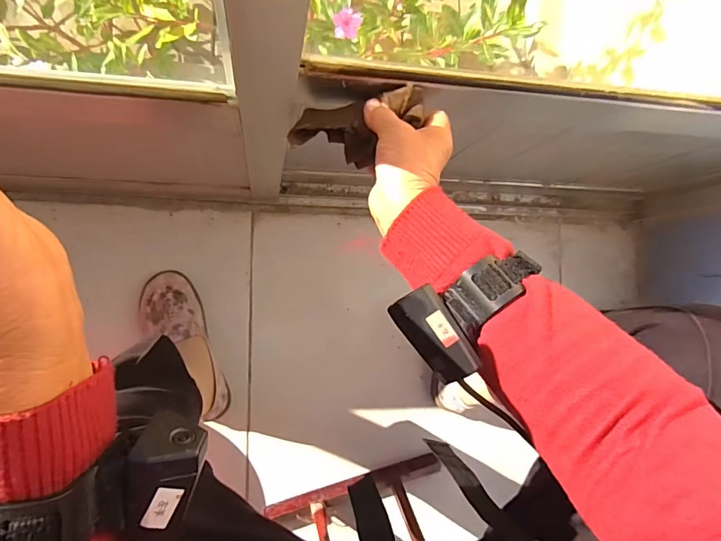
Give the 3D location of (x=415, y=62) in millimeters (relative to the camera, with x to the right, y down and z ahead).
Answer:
(94, -359, 763)

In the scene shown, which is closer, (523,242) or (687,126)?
(687,126)

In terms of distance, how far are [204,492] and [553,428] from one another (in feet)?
0.96

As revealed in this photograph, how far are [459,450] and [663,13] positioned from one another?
91.4 cm

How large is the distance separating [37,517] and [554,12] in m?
1.39

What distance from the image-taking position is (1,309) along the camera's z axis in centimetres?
14.6

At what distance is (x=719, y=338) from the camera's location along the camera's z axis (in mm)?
365

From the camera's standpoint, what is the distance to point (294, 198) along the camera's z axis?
2.581 feet

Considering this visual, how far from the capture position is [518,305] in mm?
308

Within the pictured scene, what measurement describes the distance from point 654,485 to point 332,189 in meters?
0.64

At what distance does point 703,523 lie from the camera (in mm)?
216

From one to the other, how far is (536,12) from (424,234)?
43.43 inches

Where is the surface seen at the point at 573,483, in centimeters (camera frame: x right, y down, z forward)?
(13.9, 14.0, 29.7)

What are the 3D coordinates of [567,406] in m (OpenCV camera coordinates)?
(0.131, 0.087, 0.287)

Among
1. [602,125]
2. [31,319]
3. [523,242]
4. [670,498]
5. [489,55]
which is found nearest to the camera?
[31,319]

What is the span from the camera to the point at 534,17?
1144mm

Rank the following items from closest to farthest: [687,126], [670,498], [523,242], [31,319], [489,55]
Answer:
1. [31,319]
2. [670,498]
3. [489,55]
4. [687,126]
5. [523,242]

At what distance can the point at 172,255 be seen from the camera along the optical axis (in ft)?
2.44

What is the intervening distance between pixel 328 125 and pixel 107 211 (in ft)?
1.65

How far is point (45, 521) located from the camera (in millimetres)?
168

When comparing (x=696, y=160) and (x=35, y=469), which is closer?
(x=35, y=469)

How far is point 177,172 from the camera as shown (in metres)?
0.61

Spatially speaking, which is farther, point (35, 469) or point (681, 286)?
point (681, 286)
